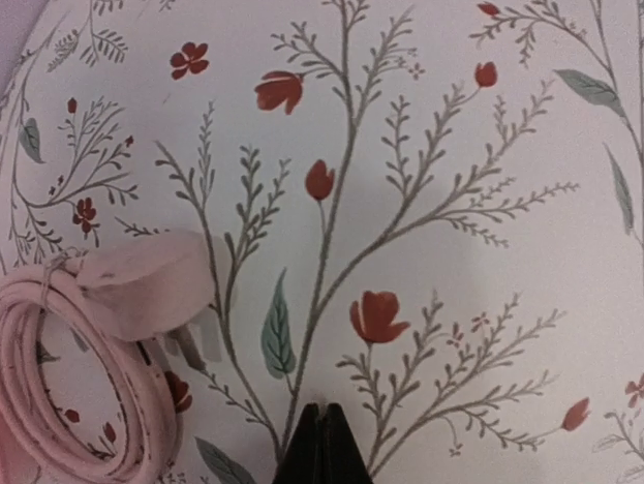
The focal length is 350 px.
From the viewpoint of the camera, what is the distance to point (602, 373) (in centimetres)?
8.2

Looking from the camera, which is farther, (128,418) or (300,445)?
(128,418)

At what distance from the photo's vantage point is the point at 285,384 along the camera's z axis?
99mm

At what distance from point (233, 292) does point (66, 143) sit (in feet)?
0.33

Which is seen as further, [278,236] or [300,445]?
[278,236]

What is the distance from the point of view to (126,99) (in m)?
0.11

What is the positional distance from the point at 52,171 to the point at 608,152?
211 millimetres

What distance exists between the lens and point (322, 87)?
10.1 cm

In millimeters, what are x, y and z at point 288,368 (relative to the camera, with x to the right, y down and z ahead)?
(-10, 37, 99)

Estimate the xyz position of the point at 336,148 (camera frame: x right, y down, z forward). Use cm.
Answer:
(0.4, -2.7, 9.9)

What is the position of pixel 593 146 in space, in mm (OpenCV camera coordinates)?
(85, -30, 85)

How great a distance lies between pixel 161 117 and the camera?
11.0 centimetres

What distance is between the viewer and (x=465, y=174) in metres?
0.09

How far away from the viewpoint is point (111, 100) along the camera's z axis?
11.5 centimetres

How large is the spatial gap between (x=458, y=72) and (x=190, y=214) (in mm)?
94

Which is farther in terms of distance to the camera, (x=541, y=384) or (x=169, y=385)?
(x=169, y=385)

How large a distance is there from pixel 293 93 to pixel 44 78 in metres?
0.14

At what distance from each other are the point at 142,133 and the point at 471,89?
0.366 ft

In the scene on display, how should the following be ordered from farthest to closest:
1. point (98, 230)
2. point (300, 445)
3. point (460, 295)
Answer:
point (98, 230) > point (460, 295) > point (300, 445)

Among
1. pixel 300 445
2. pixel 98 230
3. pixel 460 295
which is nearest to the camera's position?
pixel 300 445

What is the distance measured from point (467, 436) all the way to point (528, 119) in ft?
0.32

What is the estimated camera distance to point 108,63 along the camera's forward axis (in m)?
0.12

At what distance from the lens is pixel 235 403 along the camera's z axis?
4.00 inches
